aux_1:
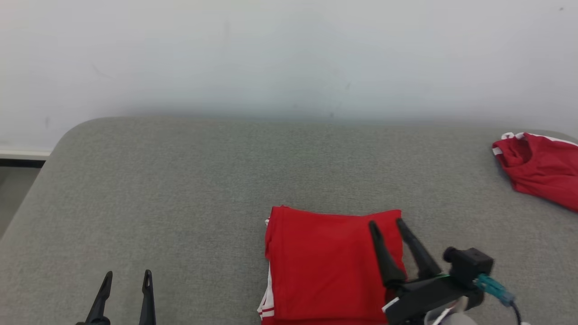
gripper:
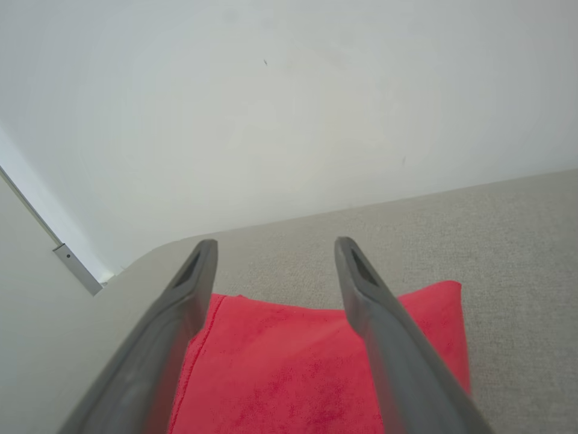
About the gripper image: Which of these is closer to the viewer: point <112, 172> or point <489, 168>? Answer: Point <489, 168>.
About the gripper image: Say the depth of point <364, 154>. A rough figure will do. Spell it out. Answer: Fifty-seven centimetres.
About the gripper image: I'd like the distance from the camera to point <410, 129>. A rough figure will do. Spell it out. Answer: Fifty-two centimetres.
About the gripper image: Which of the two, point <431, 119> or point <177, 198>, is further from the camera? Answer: Point <177, 198>.
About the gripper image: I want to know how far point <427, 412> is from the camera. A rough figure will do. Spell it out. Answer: Five centimetres.
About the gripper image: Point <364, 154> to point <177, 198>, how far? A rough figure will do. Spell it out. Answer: Fifty-one centimetres.
